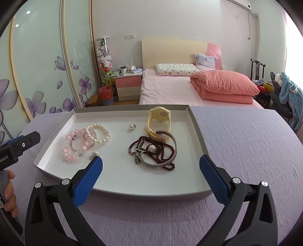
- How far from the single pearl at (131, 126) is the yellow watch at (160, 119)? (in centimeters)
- The single pearl at (131, 126) lies at a distance from the yellow watch at (160, 119) of about 6.8 cm.
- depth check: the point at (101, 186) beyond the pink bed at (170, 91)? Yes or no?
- no
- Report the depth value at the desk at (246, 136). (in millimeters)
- Along the camera's viewing axis, the desk at (246, 136) is 214 mm out.
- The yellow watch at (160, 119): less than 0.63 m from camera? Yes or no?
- yes
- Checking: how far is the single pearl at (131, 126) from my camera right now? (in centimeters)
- The camera sees the single pearl at (131, 126) at a depth of 25.0 cm.
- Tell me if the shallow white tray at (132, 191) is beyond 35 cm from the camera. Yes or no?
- no
